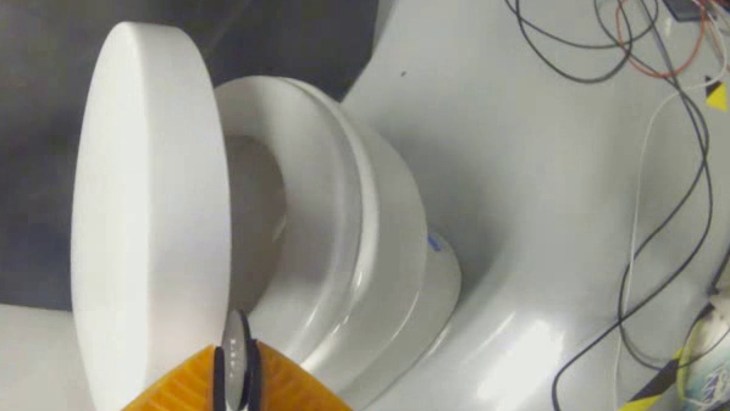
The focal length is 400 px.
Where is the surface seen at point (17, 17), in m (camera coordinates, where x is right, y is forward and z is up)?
(-0.447, 0.335, 0.312)

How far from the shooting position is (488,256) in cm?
55.5

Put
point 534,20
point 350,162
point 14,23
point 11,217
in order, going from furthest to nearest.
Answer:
point 534,20, point 11,217, point 14,23, point 350,162

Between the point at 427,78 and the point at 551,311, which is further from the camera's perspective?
the point at 427,78

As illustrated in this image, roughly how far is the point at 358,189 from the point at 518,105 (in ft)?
1.591

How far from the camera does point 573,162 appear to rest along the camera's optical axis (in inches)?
20.26

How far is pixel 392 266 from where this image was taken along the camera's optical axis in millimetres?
251

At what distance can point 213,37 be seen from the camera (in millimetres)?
548

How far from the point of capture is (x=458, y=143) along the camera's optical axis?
0.657 meters

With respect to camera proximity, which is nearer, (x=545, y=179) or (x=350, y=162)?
(x=350, y=162)

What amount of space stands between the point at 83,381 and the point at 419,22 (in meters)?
0.933

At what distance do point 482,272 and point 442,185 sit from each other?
0.178 meters

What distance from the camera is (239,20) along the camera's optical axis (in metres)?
0.561

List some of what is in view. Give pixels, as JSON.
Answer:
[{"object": "raised toilet lid", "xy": [148, 215]}]

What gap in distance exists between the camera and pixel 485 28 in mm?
684

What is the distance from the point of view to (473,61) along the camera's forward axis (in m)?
0.684

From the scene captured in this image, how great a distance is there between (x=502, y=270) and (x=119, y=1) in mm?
692

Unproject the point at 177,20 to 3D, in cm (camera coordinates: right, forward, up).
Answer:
(-26.0, 49.5, 32.7)
